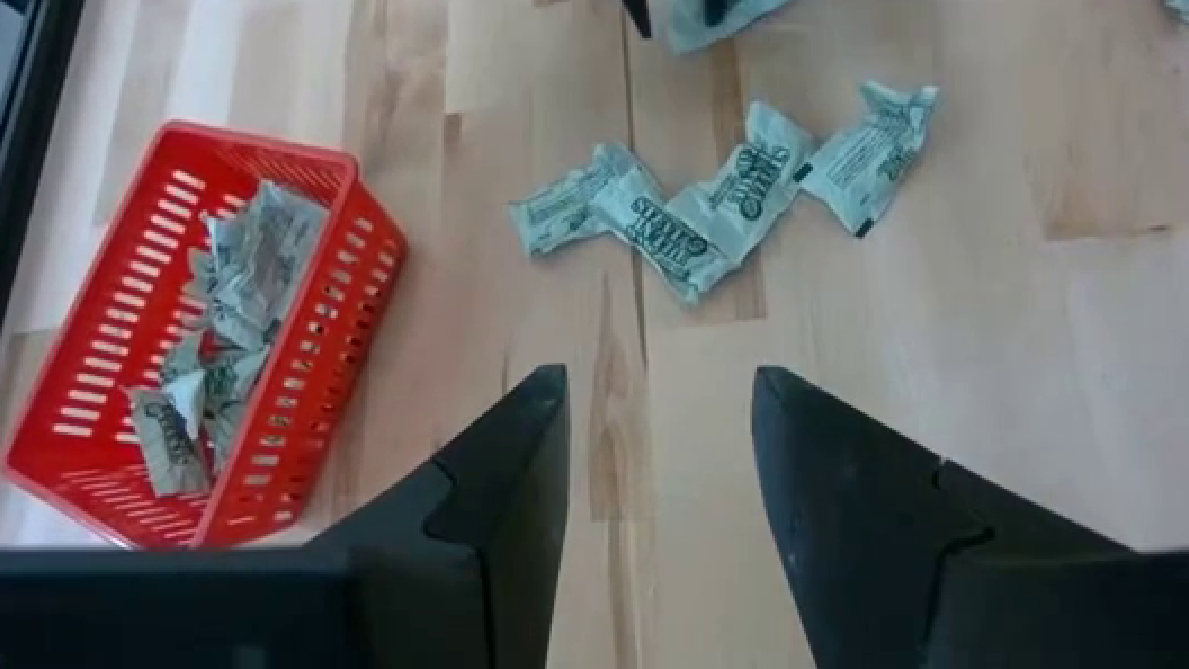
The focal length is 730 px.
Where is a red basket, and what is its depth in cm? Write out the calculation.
Pixel: (73, 458)
Edge pixels: (85, 284), (347, 398)
Span in pixels = √((347 - 85)² + (398 - 284)²) = 286 px
Physical span ≈ 11.5 cm
Depth = focal length × physical span / span in pixels = 730 × 11.5 / 286 = 29.4 cm
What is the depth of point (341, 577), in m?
0.04
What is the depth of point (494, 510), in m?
0.06
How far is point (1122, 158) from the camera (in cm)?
22.4
